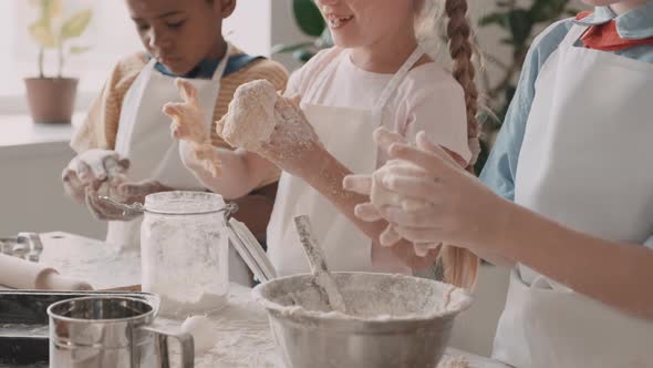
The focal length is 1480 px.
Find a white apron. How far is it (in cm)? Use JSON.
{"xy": [159, 144], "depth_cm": 241.5}
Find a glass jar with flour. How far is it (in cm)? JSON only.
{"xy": [186, 251], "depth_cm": 184.0}
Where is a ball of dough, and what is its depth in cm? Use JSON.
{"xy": [250, 115], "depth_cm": 175.7}
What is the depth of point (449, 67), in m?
2.060
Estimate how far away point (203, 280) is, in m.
1.841
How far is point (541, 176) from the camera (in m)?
1.731
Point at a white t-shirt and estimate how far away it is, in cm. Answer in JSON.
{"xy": [400, 112], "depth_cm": 199.7}
